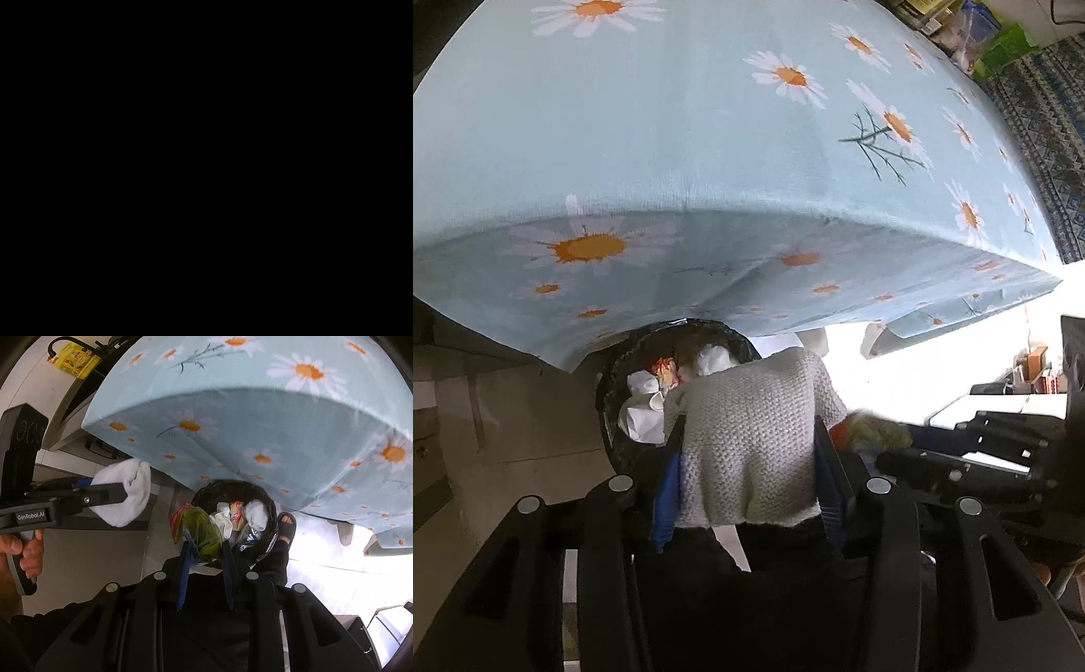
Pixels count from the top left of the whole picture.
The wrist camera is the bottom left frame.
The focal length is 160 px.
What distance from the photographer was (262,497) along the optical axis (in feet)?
1.291

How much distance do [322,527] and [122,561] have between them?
129.7 cm

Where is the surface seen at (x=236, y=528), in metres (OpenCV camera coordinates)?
(0.099, 0.063, 0.481)

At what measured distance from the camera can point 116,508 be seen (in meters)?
0.132

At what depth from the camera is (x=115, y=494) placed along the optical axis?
12.5cm

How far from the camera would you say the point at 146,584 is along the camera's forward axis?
0.070 m

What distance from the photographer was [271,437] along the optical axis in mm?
128

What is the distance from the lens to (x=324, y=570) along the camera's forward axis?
0.692m

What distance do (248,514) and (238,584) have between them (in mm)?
354

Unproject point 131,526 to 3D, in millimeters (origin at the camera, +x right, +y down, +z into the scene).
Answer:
(-488, 127, 982)

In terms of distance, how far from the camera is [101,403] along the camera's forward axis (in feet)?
0.497

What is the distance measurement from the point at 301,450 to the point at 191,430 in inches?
4.61

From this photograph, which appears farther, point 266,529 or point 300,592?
point 266,529

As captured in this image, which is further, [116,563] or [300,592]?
[116,563]

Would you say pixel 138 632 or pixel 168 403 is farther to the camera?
pixel 168 403

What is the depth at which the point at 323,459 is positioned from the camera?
123mm

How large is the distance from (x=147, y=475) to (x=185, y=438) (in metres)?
0.078
